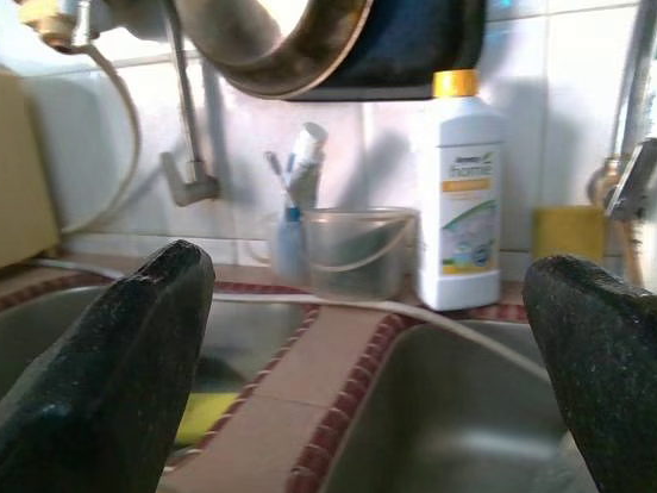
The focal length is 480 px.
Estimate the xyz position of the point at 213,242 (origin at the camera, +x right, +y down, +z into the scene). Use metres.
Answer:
(-0.158, -0.006, 0.662)

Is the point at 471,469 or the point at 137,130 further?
the point at 137,130

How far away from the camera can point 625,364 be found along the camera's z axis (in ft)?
0.23

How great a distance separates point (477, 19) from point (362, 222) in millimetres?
219

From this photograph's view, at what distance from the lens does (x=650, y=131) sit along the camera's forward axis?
40.6 cm

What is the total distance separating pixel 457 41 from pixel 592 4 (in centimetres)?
12.6

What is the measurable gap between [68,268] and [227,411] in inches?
18.00

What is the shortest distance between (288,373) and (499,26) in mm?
384

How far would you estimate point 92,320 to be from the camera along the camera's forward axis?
0.217ft

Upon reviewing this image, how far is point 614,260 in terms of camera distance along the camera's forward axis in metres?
0.47

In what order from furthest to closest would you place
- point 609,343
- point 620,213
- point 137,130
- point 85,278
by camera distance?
point 85,278 > point 137,130 > point 620,213 > point 609,343

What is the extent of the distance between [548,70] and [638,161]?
133mm

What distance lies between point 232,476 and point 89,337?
0.25 metres

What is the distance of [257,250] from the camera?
641 mm

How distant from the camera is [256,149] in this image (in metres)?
0.60

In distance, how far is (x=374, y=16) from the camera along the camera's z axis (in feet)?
1.48

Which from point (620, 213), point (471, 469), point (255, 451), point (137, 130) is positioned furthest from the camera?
point (137, 130)

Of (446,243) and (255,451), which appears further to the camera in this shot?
(446,243)

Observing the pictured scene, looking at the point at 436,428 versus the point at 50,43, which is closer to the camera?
the point at 50,43

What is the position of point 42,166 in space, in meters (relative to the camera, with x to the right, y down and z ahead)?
(-0.430, -0.121, 0.715)

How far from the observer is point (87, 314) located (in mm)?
68

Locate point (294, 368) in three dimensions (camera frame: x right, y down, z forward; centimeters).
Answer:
(-2.7, 9.8, 38.8)

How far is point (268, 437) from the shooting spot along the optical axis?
310 mm
